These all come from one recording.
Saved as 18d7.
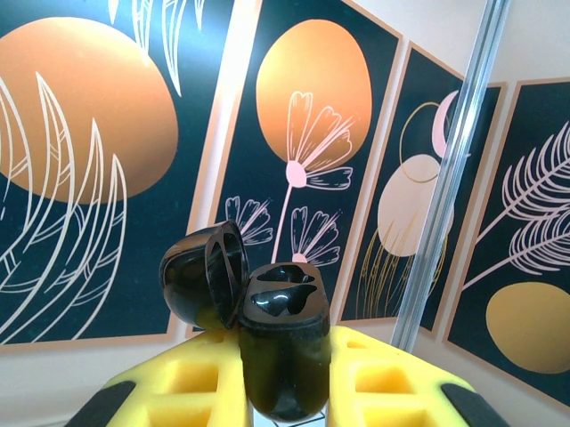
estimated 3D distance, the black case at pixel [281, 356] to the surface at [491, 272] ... 85.1 cm
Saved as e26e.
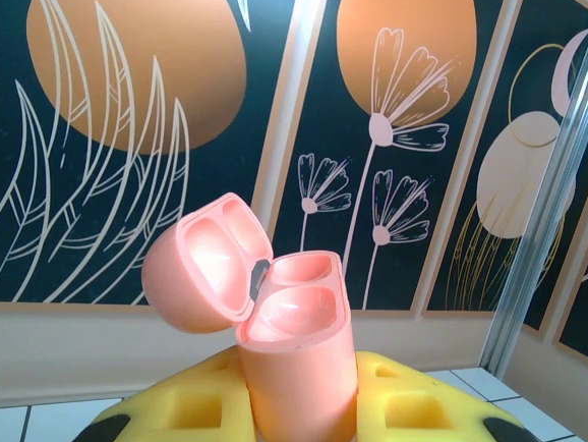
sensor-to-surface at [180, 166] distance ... 50.4 cm
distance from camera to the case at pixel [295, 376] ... 6.5 cm
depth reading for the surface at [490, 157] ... 72.8 cm
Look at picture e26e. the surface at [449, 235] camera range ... 73.6 cm
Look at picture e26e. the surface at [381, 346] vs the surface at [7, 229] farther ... The surface at [381, 346]
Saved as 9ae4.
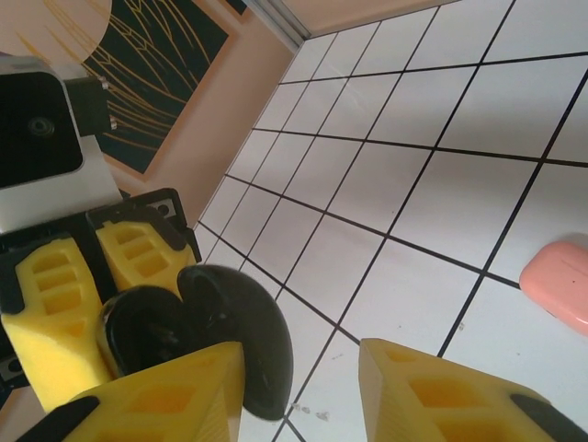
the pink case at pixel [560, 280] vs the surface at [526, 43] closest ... The pink case at pixel [560, 280]
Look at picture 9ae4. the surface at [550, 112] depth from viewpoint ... 29.3 cm
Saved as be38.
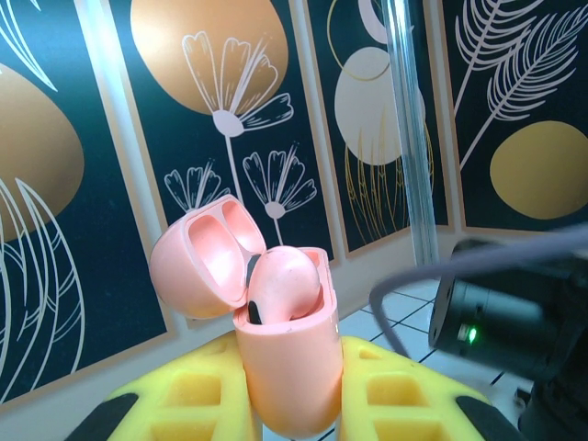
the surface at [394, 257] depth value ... 86.0 cm
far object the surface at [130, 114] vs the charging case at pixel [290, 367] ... The surface at [130, 114]
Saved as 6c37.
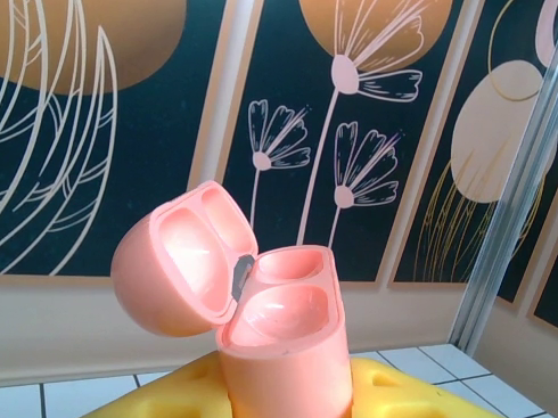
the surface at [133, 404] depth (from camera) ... 7.0 cm
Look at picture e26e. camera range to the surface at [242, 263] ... 9.1 cm
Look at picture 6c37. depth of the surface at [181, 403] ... 7.1 cm
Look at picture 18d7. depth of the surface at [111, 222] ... 48.8 cm
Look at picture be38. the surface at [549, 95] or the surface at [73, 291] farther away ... The surface at [549, 95]
